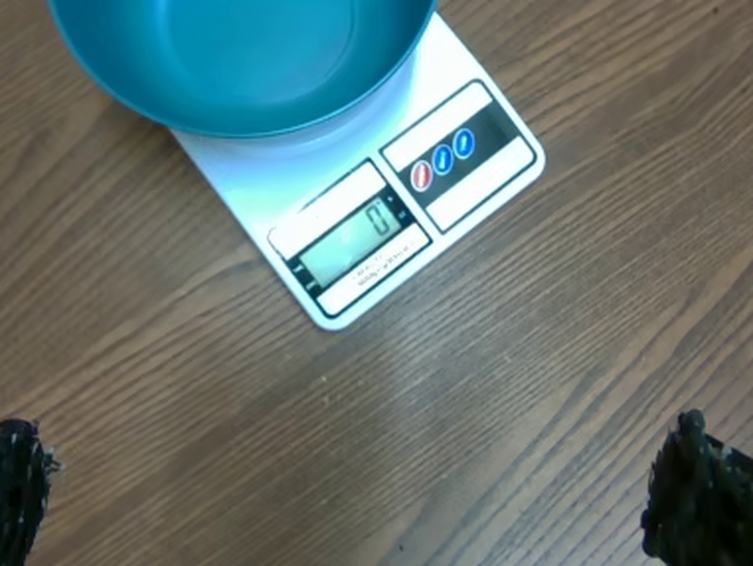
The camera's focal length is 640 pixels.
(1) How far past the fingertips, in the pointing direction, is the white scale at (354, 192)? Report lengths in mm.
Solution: 240mm from the fingertips.
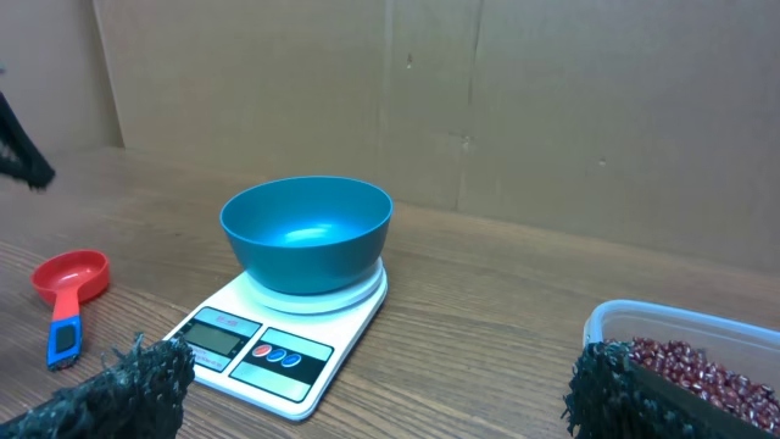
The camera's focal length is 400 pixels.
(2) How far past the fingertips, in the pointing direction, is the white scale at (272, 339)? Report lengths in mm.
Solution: 194mm from the fingertips.
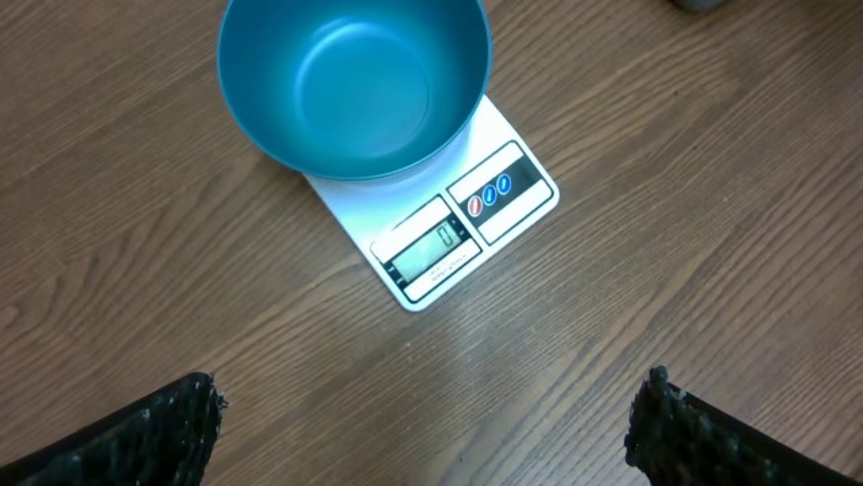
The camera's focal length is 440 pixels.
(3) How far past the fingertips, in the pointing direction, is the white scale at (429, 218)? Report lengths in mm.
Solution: 240mm from the fingertips.
